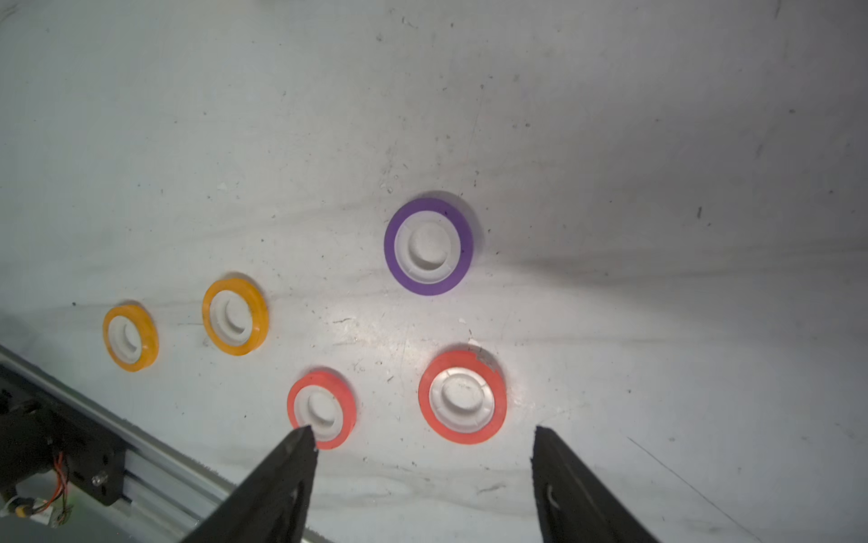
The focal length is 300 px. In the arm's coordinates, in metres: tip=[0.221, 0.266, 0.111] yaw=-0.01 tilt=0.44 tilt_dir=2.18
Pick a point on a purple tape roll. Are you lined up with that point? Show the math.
Purple tape roll: pixel (428, 245)
Where the gripper would land: (466, 342)
Offset right in the picture: about -0.025 m
Offset up in the picture: about 0.055 m
Picture right, in the arm's axes = (cos(yaw), sin(yaw)) = (cos(-0.01), sin(-0.01)) = (1.000, -0.010)
Picture up, in the arm's axes = (-sin(yaw), cos(yaw)) = (0.010, 1.000)
Move = offset right * picture right + offset up * picture up = -0.025 * (1.000, -0.010) + 0.055 * (0.010, 1.000) = (-0.024, 0.055) m
New position = tip + move = (0.221, 0.266) + (-0.024, 0.055) = (0.197, 0.321) m
Distance to move = sqrt((-0.024)^2 + 0.055^2) = 0.060 m
Lined up (within 0.02 m)? 0.060 >= 0.02, so no
